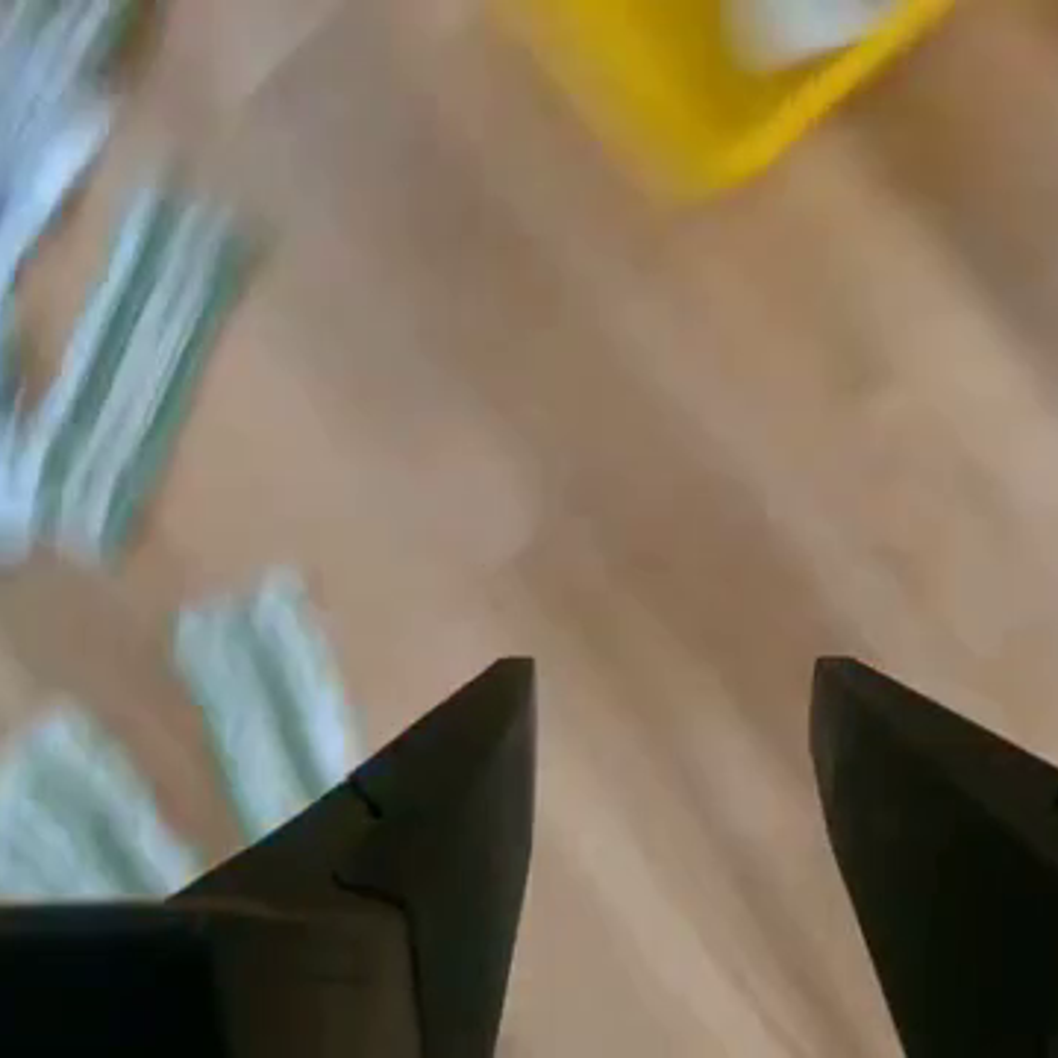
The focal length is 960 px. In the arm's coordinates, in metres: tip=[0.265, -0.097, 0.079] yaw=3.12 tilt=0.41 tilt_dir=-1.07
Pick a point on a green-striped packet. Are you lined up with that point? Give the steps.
Green-striped packet: at (257, 662)
Where the gripper would land: (736, 618)
Error right in the image: about -0.106 m
Error up in the image: about -0.012 m
Image right, in the arm's axes = (cos(yaw), sin(yaw)) = (cos(3.12), sin(3.12)) = (-1.000, 0.022)
Image up, in the arm's axes = (-sin(yaw), cos(yaw)) = (-0.022, -1.000)
Move = error right * image right + error up * image up = -0.106 * (-1.000, 0.022) + (-0.012) * (-0.022, -1.000) = (0.106, 0.010) m
New position = tip + move = (0.265, -0.097) + (0.106, 0.010) = (0.371, -0.087) m
Length of the move = sqrt(0.106^2 + 0.010^2) = 0.106 m
Lined up (within 0.02 m)? 0.106 >= 0.02, so no
